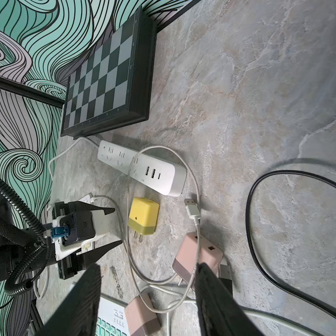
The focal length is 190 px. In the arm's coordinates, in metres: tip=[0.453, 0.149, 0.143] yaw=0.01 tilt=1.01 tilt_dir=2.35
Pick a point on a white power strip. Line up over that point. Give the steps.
White power strip: pixel (143, 168)
Spot straight below the gripper: (250, 241)
Error right in the picture ~ -0.135 m
Error up in the picture ~ 0.083 m
Picture right, in the arm's axes = (cos(yaw), sin(yaw)) = (cos(0.01), sin(0.01)) = (1.000, 0.010)
Picture up, in the arm's axes = (-sin(yaw), cos(yaw)) = (-0.010, 1.000)
Move = error right * picture right + error up * picture up = -0.135 * (1.000, 0.010) + 0.083 * (-0.010, 1.000) = (-0.136, 0.082) m
New position = tip + move = (0.453, 0.149) + (-0.136, 0.082) = (0.317, 0.231) m
Distance to move = sqrt((-0.136)**2 + 0.082**2) = 0.159 m
Lined up to begin with (within 0.02 m)? 0.159 >= 0.02, so no
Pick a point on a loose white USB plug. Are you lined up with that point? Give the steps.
Loose white USB plug: pixel (190, 208)
Spot straight below the gripper: (250, 241)
Error right in the picture ~ -0.061 m
Error up in the picture ~ 0.030 m
Picture right, in the arm's axes = (cos(yaw), sin(yaw)) = (cos(0.01), sin(0.01)) = (1.000, 0.010)
Picture up, in the arm's axes = (-sin(yaw), cos(yaw)) = (-0.010, 1.000)
Move = error right * picture right + error up * picture up = -0.061 * (1.000, 0.010) + 0.030 * (-0.010, 1.000) = (-0.061, 0.029) m
New position = tip + move = (0.453, 0.149) + (-0.061, 0.029) = (0.392, 0.178) m
Distance to move = sqrt((-0.061)**2 + 0.029**2) = 0.068 m
Lined up (within 0.02 m)? 0.068 >= 0.02, so no
